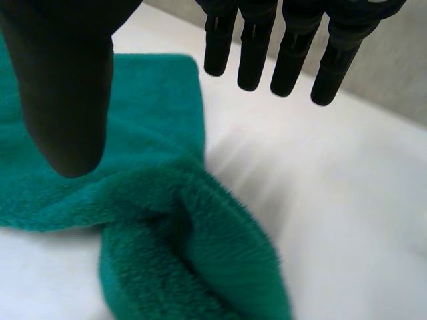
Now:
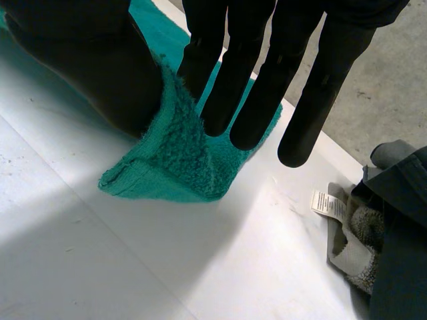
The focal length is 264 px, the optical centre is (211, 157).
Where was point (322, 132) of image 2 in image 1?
[397, 117]
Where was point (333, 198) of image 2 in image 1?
out of view
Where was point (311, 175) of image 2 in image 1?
[412, 190]
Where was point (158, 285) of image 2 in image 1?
out of view
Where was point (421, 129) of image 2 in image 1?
out of view
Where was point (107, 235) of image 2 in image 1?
out of view
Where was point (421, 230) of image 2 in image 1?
out of view
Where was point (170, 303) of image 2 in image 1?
out of view
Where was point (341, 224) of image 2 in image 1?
out of view
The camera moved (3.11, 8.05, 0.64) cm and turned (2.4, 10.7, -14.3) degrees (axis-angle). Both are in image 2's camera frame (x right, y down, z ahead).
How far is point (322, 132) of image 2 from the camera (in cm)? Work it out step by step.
Match in image 1: (397, 117)
Lens distortion: small
Without the rotation = (397, 117) rotated by (-2.4, -10.7, 14.3) degrees = (333, 168)
Disparity in y = 168 - 132 = 36 px
Pixels from centre = 168 - 157 = 11 px
Depth = (focal length * move down - pixels from centre * move ahead) / disparity = (264 * 8.05 - 11 * 0.64) / 36 = (2125.2 - 7.04) / 36 = 2118.16 / 36 = 58.8 cm
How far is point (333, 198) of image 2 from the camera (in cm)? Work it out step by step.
Match in image 1: out of view, so can't triangulate
Estimated depth: about 30.7 cm
